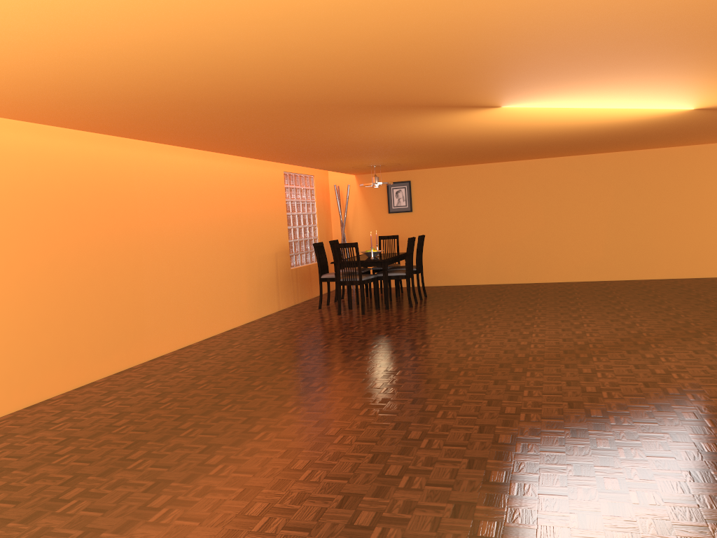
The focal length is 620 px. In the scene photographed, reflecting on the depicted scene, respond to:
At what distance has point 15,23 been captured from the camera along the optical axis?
1911 mm

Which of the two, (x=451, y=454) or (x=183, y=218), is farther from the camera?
(x=183, y=218)

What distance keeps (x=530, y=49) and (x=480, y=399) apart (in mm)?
1860

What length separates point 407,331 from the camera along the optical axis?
5665 mm

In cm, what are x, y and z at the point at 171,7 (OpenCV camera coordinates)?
(-56, -78, 186)

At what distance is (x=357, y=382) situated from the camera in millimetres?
4016

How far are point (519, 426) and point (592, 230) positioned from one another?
6061mm

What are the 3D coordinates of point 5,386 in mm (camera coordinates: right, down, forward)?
(-2152, 716, 3791)

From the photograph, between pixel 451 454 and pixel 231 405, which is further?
pixel 231 405

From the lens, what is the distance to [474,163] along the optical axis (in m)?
8.61

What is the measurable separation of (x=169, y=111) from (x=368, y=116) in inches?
50.6

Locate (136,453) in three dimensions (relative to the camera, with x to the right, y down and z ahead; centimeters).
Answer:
(-107, 88, 297)

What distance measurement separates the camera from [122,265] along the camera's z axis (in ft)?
15.9

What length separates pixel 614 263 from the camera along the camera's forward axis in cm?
838

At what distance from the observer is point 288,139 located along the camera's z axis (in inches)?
193

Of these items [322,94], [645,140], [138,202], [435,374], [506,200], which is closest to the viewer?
[322,94]

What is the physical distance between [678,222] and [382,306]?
409cm

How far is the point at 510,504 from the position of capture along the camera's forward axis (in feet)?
7.27

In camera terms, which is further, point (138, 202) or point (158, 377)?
point (138, 202)

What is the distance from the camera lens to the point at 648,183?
816cm

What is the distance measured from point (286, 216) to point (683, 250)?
5186mm

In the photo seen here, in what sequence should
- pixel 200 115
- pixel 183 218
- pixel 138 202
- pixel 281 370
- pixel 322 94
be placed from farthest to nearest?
pixel 183 218, pixel 138 202, pixel 281 370, pixel 200 115, pixel 322 94

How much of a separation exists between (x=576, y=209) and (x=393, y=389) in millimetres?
5627
